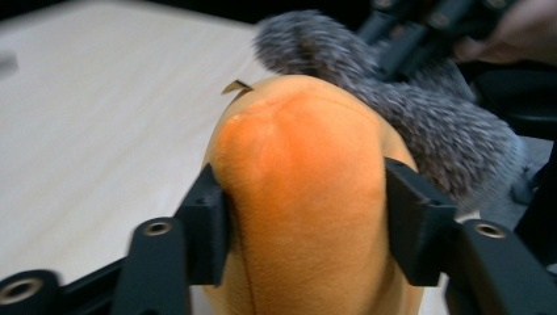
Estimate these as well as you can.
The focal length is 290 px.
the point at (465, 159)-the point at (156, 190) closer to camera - The point at (465, 159)
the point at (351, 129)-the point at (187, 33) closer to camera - The point at (351, 129)
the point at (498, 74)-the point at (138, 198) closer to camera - The point at (138, 198)
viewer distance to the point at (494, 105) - 25 centimetres
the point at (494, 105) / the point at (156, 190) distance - 30 centimetres
